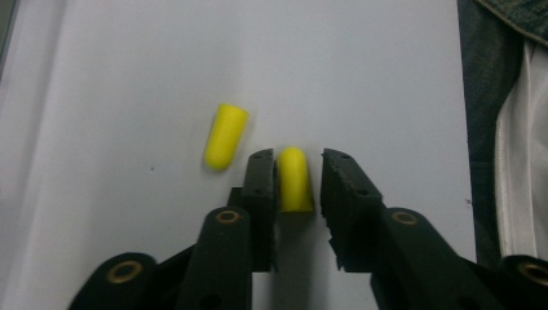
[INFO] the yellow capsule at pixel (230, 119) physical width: 1.1cm
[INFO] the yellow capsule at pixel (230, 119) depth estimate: 10.8cm
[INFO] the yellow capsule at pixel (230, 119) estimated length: 2.5cm
